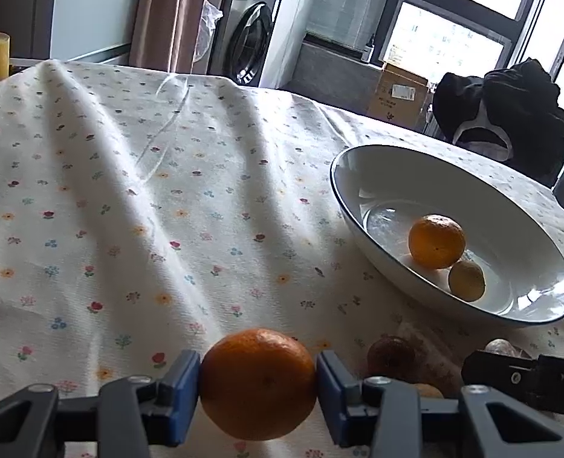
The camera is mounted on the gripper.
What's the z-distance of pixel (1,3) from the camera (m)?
about 0.756 m

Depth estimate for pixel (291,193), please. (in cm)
about 34.2 cm

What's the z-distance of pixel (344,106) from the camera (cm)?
about 280.2 cm

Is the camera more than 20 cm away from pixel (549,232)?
yes

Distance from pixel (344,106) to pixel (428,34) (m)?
about 0.746 m

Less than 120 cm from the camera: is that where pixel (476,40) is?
no

